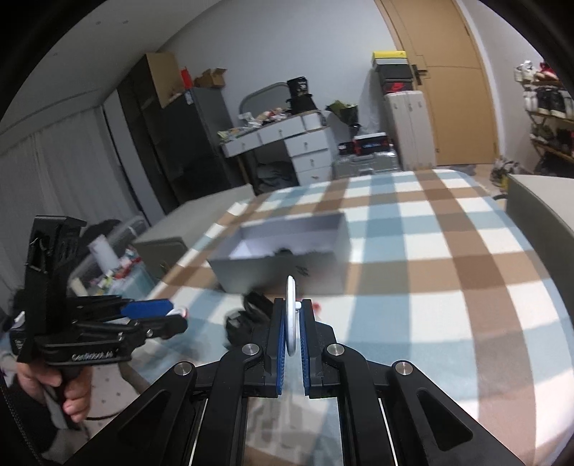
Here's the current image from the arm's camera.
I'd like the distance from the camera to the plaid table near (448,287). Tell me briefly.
The camera is 202 mm from the plaid table near (448,287).

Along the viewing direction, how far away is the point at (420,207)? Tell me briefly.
That's 363 mm.

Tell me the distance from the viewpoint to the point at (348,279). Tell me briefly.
272 mm or so.

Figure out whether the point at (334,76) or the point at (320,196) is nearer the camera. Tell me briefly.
It looks like the point at (320,196) is nearer.

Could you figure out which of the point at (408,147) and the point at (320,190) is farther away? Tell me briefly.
The point at (408,147) is deeper.

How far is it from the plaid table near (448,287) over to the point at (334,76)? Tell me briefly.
Best guess: 2147 mm.

